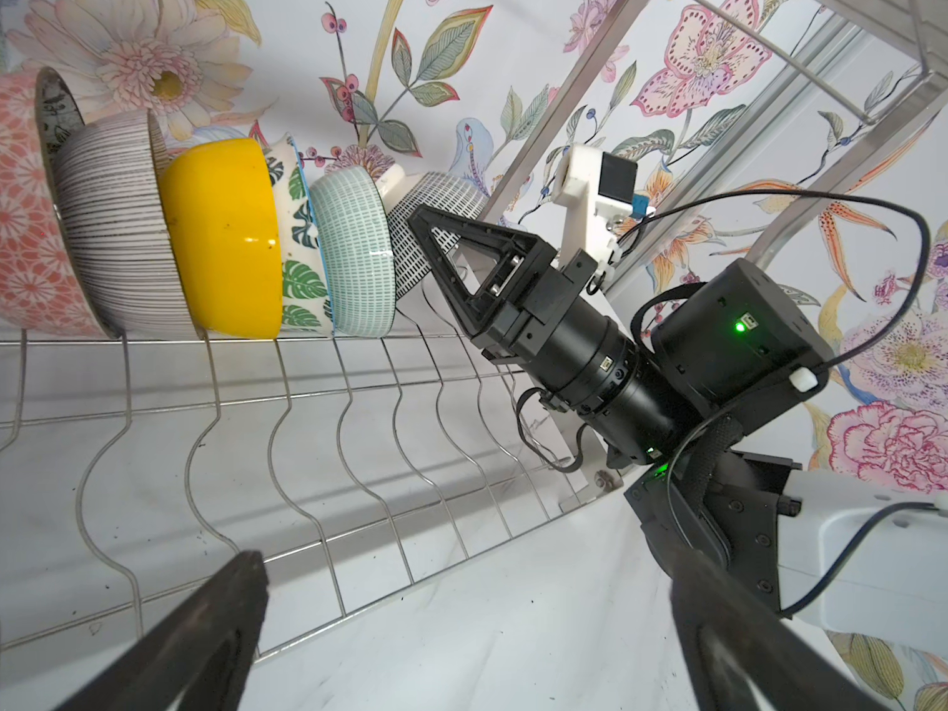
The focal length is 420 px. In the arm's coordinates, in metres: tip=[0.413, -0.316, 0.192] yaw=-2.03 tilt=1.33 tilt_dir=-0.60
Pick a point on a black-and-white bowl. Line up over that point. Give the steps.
Black-and-white bowl: pixel (408, 242)
Spot straight below the gripper: (281, 706)
Error right in the image: about -0.017 m (measured parallel to the ground, though from here the point appears right of the landing spot)
Error up in the image: about 0.186 m
Image right, in the arm's axes = (cos(yaw), sin(yaw)) = (cos(-2.03), sin(-2.03)) = (-0.443, -0.896)
Image up, in the arm's axes = (-sin(yaw), cos(yaw)) = (0.896, -0.443)
Move = error right * image right + error up * image up = -0.017 * (-0.443, -0.896) + 0.186 * (0.896, -0.443) = (0.174, -0.067) m
Target = tip + move = (0.413, -0.316) + (0.174, -0.067) = (0.587, -0.383) m
Distance to move = sqrt(0.174^2 + (-0.067)^2) = 0.186 m
Lined up already (within 0.02 m)? 0.186 >= 0.02, so no
